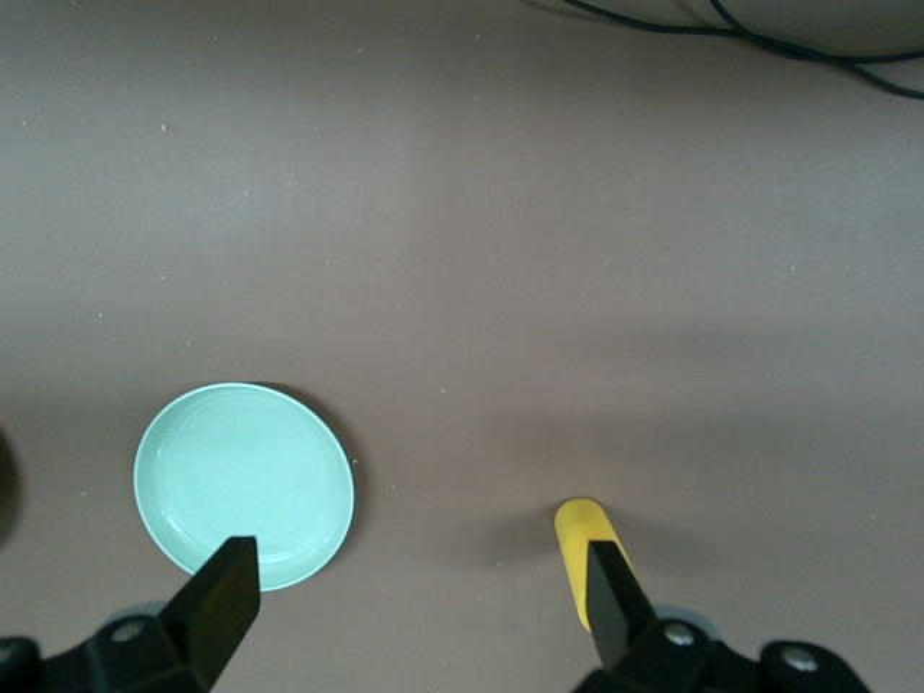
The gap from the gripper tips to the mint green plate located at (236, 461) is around 40 centimetres.
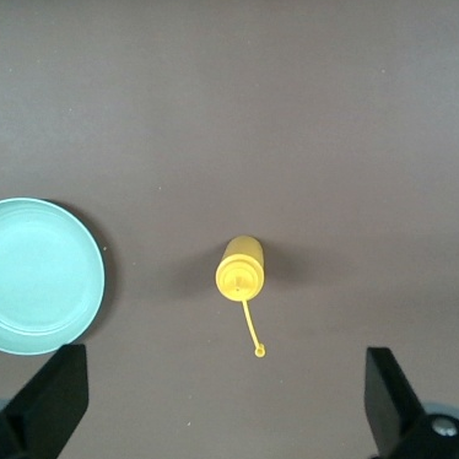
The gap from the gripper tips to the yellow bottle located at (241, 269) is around 30 centimetres.
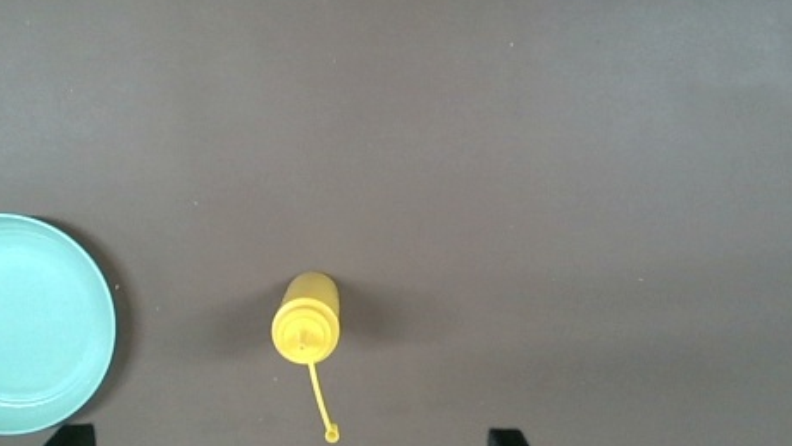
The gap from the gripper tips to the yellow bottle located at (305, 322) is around 30 centimetres.
